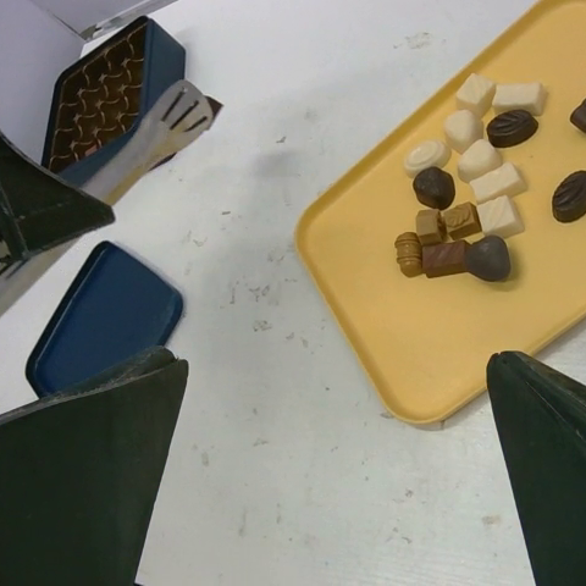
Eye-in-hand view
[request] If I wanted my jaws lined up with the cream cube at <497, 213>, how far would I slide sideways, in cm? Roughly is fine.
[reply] Right: 11 centimetres
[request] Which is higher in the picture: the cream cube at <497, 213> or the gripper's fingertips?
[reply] The cream cube at <497, 213>
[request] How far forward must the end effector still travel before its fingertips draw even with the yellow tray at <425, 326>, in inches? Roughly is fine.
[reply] Approx. 6 inches
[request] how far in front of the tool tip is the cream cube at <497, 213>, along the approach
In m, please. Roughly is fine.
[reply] Approx. 0.20 metres
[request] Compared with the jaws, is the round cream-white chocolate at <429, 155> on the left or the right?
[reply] Right
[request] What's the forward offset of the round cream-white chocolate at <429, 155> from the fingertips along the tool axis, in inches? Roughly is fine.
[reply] Approx. 10 inches
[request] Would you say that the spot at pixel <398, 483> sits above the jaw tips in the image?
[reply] No
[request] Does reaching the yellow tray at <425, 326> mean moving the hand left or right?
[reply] Right
